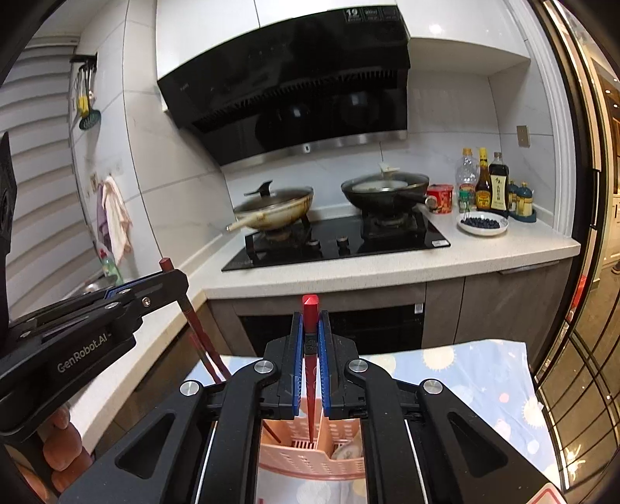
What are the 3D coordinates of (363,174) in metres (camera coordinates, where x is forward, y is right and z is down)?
(1.036, 0.238, -0.397)

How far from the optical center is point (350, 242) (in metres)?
0.80

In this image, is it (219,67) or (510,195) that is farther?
(510,195)

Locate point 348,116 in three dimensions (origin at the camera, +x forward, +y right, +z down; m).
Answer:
(0.830, 0.150, -0.579)

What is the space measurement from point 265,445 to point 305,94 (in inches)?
38.53

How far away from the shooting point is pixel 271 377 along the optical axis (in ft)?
0.24

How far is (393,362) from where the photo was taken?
39.2cm

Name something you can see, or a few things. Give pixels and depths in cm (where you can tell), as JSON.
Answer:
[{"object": "white speckled countertop", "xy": [387, 267], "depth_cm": 60.8}, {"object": "bright red chopstick", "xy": [310, 368]}, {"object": "pale blue patterned cloth", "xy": [484, 380], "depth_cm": 29.7}]

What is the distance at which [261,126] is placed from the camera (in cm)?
88.0

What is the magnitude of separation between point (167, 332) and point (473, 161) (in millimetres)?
1305

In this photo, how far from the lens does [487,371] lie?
30.9 centimetres

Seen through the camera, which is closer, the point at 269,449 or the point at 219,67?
the point at 269,449

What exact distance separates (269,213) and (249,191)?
460 mm

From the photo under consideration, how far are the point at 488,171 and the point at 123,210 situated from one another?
140.0cm

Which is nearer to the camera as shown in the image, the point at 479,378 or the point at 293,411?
the point at 293,411

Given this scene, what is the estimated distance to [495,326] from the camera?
0.61m

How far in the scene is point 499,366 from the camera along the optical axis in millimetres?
307

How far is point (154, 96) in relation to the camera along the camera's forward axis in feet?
2.00
